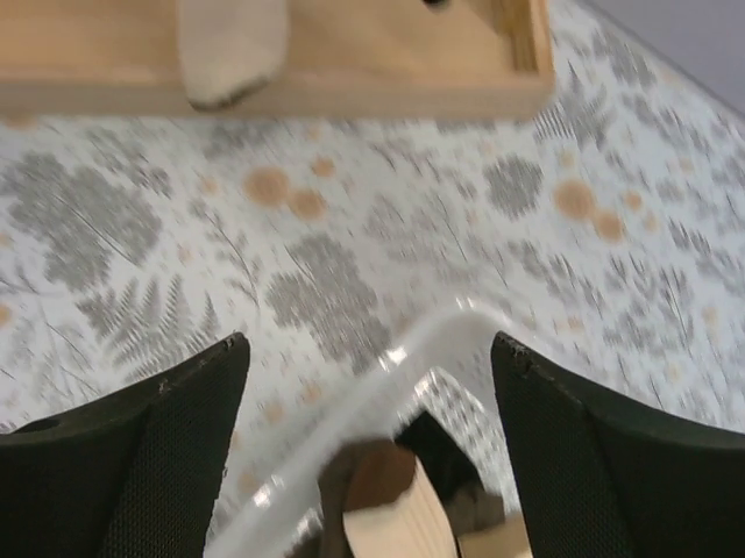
**Question:** Is the gripper currently to the right of the brown-and-tan sock located at (394, 514), so that it must move left? True or false?
**Answer:** false

